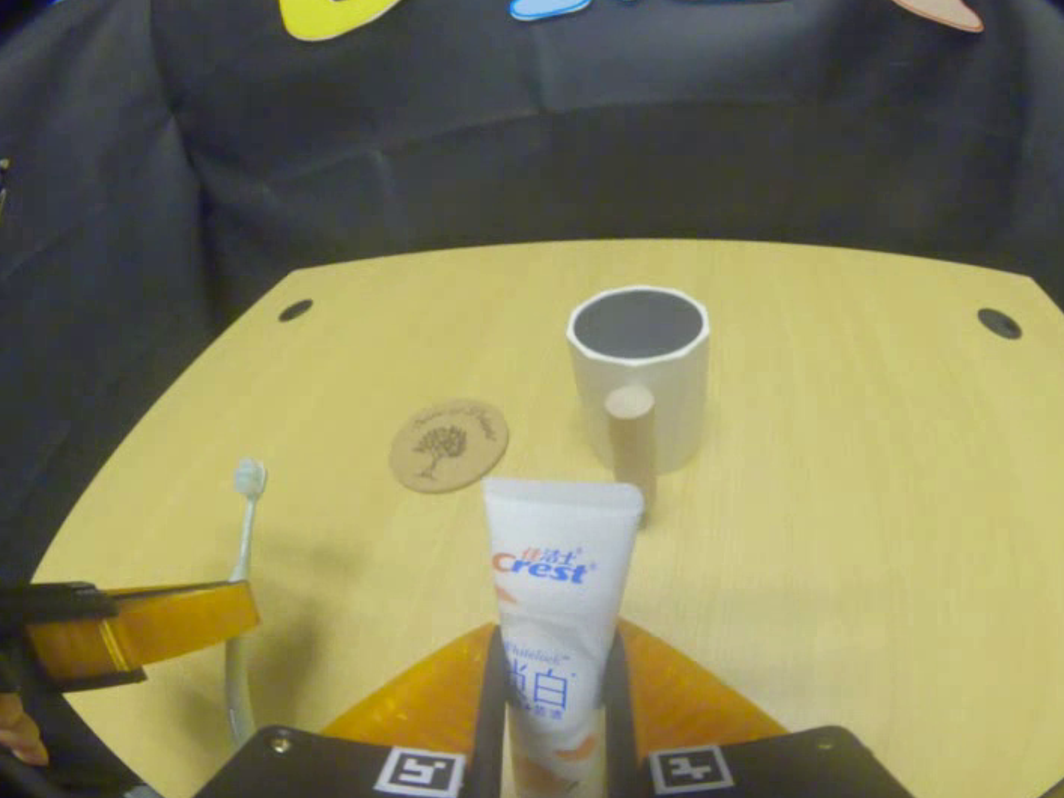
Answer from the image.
Considering only width, is the coaster at column 449, row 443 narrow enough to pass between fingers opened to 2 in? Format: JSON Answer: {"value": false}
Work out the camera-relative left/right, up/down and forward/back move that takes the white toothpaste tube at column 562, row 526 to the spot where the coaster at column 449, row 443 is. (in inches) Positive means right and up and forward. Format: JSON Answer: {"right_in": -3.1, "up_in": 0.4, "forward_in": 9.2}
To put the cup where the coaster at column 449, row 443 is, should it go right or left in the photo? Format: JSON Answer: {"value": "left"}
If the robot picked up the cup and carried it over to the white toothpaste tube, would it move up or down in the image? Format: JSON Answer: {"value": "down"}
Answer farther or closer: relative to the camera, which way must the white toothpaste tube move to reach the cup? Format: JSON Answer: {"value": "farther"}
